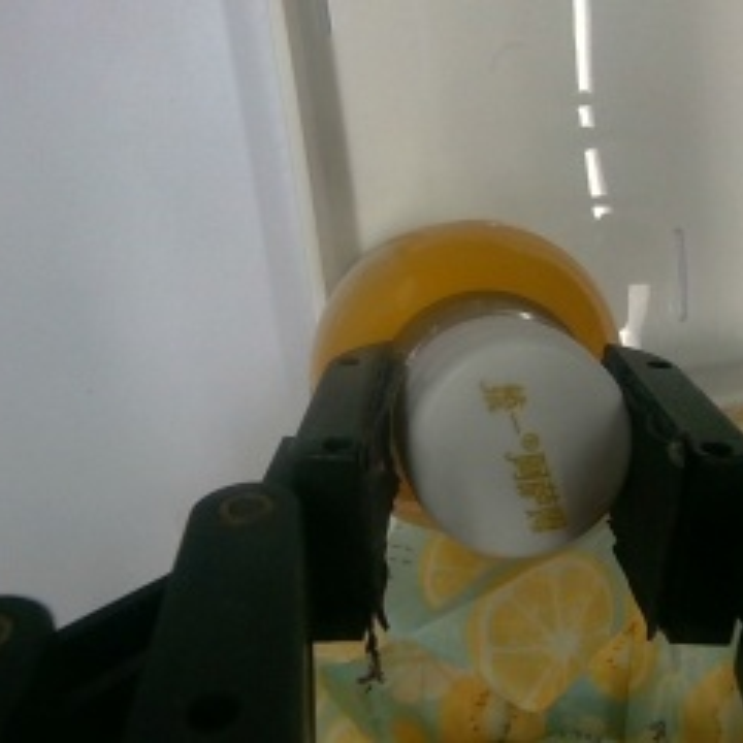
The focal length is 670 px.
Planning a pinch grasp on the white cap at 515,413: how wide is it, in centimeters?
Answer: 3.0 cm
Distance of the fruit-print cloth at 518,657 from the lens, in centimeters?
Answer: Approximately 17.9 cm.
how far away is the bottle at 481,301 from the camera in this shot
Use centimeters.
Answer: Estimated at 12.6 cm.
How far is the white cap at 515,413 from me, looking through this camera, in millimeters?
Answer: Estimated at 89 mm.
